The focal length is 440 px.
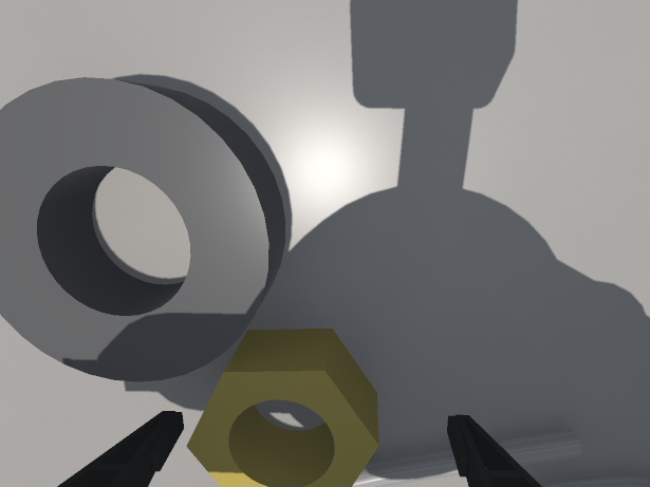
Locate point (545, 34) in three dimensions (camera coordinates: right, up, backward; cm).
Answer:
(4.7, 4.4, -9.2)

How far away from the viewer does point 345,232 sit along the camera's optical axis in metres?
0.107

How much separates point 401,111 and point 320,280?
0.045 meters

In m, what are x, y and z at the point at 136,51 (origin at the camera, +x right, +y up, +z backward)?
(-0.042, 0.043, -0.101)

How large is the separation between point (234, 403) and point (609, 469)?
0.342 feet

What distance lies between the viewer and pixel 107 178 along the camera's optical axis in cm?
10.9

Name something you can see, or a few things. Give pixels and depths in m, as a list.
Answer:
- nut (273, 449): 0.115 m

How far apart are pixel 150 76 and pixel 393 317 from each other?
81 mm

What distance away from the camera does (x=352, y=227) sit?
10.7 cm

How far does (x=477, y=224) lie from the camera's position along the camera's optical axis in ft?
0.340

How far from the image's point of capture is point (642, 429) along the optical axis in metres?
0.114

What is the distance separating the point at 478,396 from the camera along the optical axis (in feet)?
0.380

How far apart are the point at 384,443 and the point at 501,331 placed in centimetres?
4.5

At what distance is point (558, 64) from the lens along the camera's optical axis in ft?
0.304

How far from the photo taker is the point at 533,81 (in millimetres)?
94
